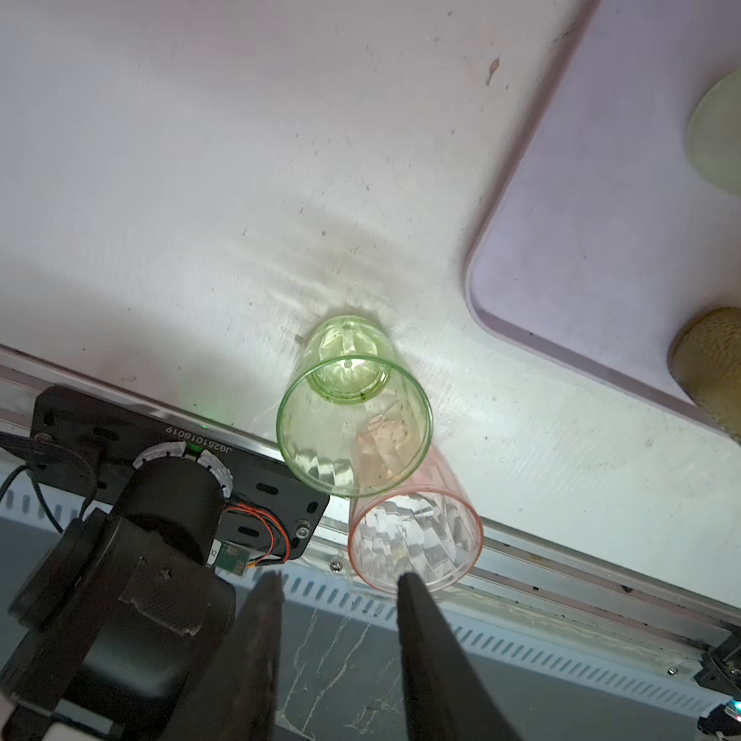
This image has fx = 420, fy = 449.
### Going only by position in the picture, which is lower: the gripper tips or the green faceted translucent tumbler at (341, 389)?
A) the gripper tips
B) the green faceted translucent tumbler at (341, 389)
A

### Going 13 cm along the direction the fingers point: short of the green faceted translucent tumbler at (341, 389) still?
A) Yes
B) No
A

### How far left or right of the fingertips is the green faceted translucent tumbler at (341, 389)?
0.5 cm right.

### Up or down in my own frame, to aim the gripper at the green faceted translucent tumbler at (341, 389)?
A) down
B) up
A

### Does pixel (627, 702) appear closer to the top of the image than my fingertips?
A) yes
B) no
B

